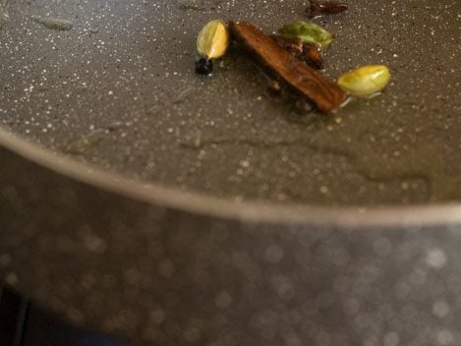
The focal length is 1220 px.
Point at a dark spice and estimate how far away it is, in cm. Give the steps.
Pixel: (289, 67)
Endpoints: (229, 22), (339, 105)
Size in the image = √((339 − 229)² + (105 − 22)²) = 138 px
Actual size ≈ 3.5 cm
Distance from the camera = focal length × actual size ÷ size in the image = 1220 × 3.5 ÷ 138 = 30.9 cm
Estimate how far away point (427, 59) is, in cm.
32.2
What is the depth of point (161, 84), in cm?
31.1
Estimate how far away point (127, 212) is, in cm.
23.8
